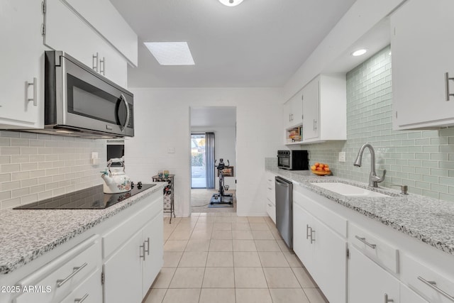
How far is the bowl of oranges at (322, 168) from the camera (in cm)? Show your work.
Edge pixels: (310, 169), (330, 169)
Physical span: about 26.8 cm
Span in pixels = 330 - 310 = 20 px
Focal length: about 200 px
Depth = focal length * physical span / span in pixels = 200 * 26.8 / 20 = 268.0 cm
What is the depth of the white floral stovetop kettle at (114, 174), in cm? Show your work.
Edge pixels: (116, 158), (116, 193)
Physical span: about 27.5 cm
Span in pixels = 193 - 158 = 35 px
Depth = focal length * physical span / span in pixels = 200 * 27.5 / 35 = 157.1 cm
